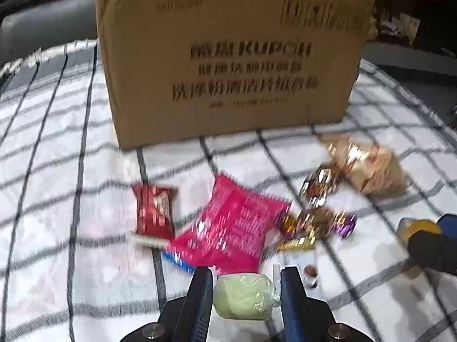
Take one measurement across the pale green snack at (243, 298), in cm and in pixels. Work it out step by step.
True span ≈ 2.2 cm
Edges: (243, 319), (245, 273)
Apparent span = √((245 − 243)² + (319 − 273)²) = 46 px
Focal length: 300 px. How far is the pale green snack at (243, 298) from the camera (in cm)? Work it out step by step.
Depth = focal length × true span / apparent span = 300 × 2.2 / 46 = 14.3 cm
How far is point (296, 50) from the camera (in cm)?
22.6
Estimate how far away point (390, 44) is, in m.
1.96
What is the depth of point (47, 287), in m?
0.16
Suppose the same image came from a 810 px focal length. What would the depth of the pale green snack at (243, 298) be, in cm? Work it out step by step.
Depth = focal length × true span / apparent span = 810 × 2.2 / 46 = 38.7 cm
